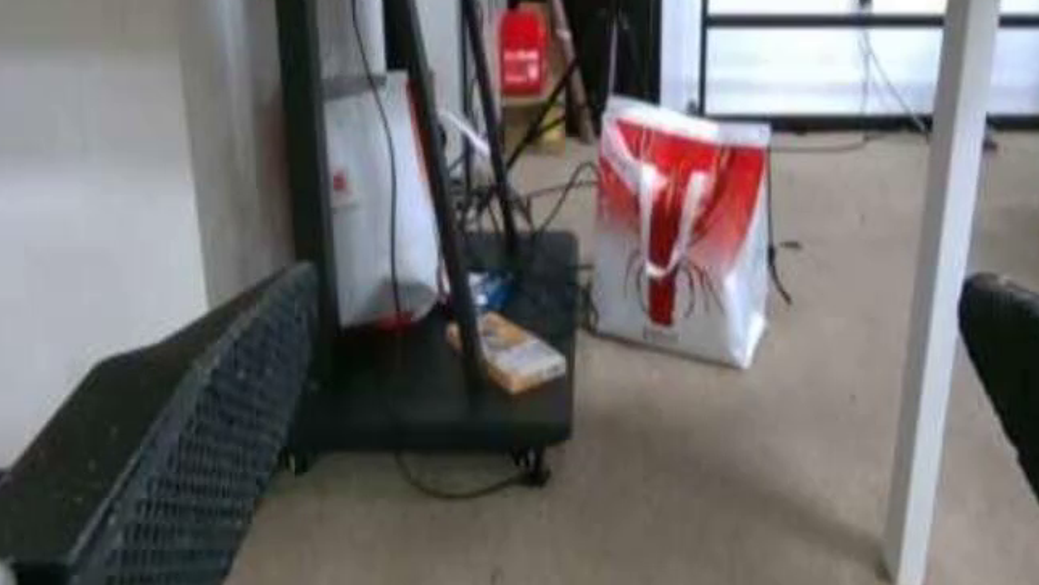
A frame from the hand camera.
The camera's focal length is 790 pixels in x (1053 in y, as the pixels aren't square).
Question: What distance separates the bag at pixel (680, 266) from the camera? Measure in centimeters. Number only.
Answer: 132.4

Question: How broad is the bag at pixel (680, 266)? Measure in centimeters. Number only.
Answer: 28.9

